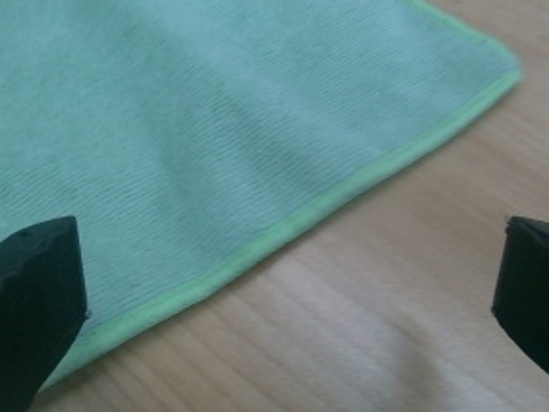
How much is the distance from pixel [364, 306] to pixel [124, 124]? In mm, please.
That's roughly 118 millimeters.

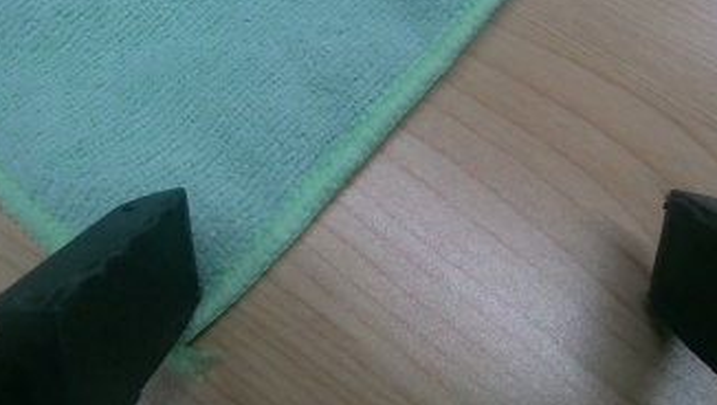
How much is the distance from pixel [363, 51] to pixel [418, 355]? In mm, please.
That's roughly 73 millimeters.

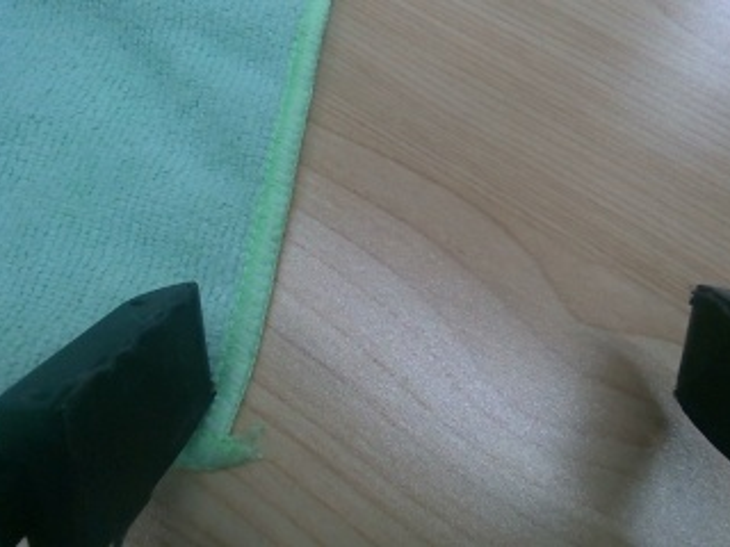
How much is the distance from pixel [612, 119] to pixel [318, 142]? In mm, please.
That's roughly 78 millimeters.

